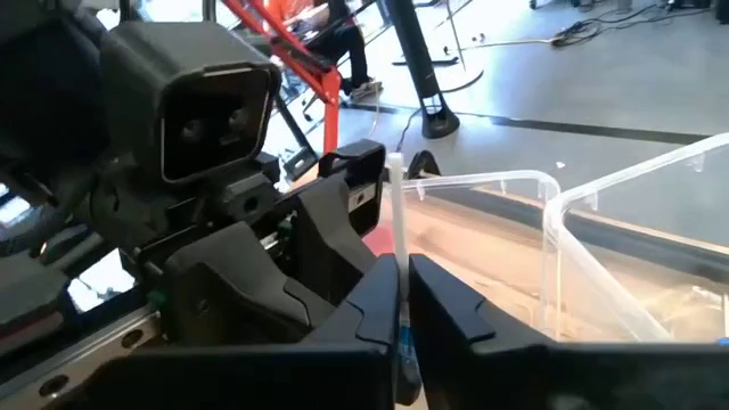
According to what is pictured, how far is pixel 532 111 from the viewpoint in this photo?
6.997 feet

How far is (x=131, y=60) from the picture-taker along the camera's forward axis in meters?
0.11

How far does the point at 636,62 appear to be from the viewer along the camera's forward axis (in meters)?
2.08

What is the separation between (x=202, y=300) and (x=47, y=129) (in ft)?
0.33

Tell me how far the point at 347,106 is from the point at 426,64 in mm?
1231

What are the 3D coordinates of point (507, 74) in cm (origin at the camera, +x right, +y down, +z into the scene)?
(93.9, -90.7, 256.3)

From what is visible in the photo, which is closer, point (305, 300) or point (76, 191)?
point (305, 300)

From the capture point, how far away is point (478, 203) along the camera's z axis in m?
0.55

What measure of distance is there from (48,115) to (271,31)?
349 millimetres

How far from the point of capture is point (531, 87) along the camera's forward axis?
7.607ft

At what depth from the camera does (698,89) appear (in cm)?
173.0

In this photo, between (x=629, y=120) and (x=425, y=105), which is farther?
(x=425, y=105)

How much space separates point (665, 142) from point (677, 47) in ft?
2.81

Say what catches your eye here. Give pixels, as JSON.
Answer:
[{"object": "white stick", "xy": [398, 216]}]

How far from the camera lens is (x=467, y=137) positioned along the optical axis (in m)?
2.21

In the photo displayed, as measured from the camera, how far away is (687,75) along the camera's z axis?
6.013 ft

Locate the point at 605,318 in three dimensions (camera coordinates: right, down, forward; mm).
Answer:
(232, 113, 365)
